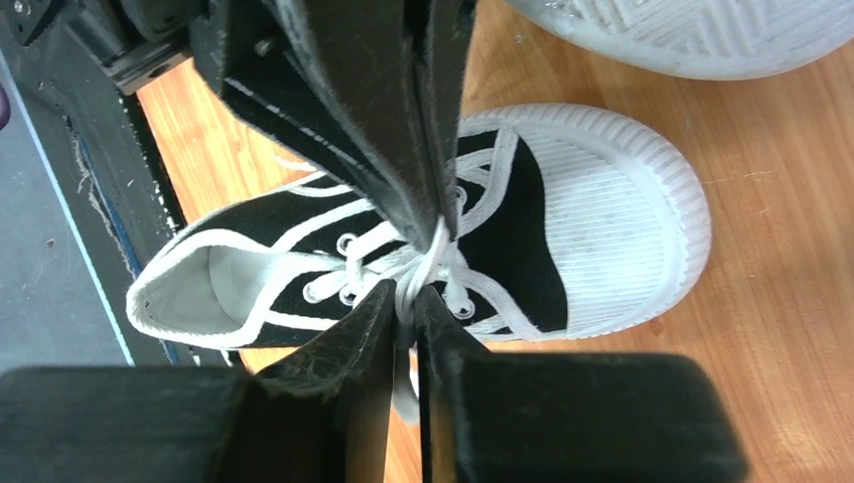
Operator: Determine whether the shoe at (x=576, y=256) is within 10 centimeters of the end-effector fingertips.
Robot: yes
